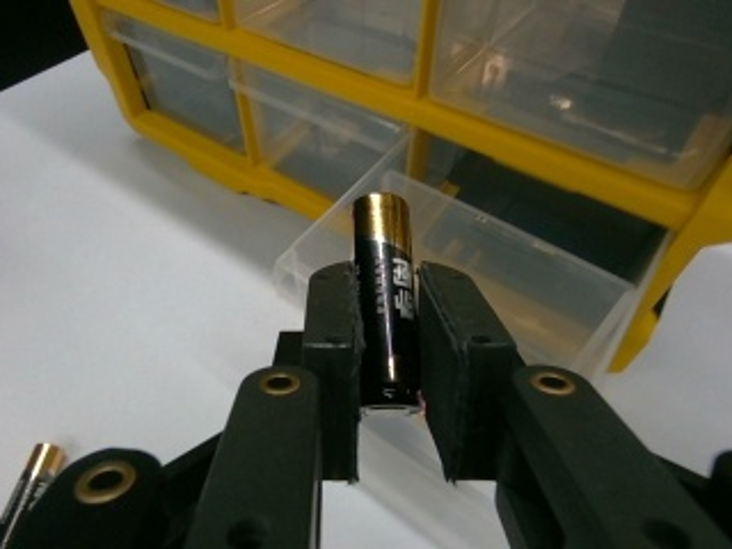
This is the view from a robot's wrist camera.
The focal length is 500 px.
Which one is farther, camera-wise: the point at (401, 298) or the point at (726, 289)? -> point at (726, 289)
Looking at this photo, what's the depth of the point at (245, 110)? I need it in m. Digits only. -> 0.307
What's nearer the camera in this picture, the point at (568, 81) or the point at (458, 149)? -> point at (568, 81)
What depth does the camera see the point at (209, 291) at? I need it in m. Digits only. -> 0.305
Where along the depth axis is the point at (37, 140), counting from the camera? I need it in m. Digits only. -> 0.401
What is the true 3D distance from the point at (401, 298) to the point at (458, 149)? I need it in m. Digits only. -> 0.204
Estimate the true distance between the point at (245, 110) and the point at (209, 291). I need it in m. Digits only. -> 0.115
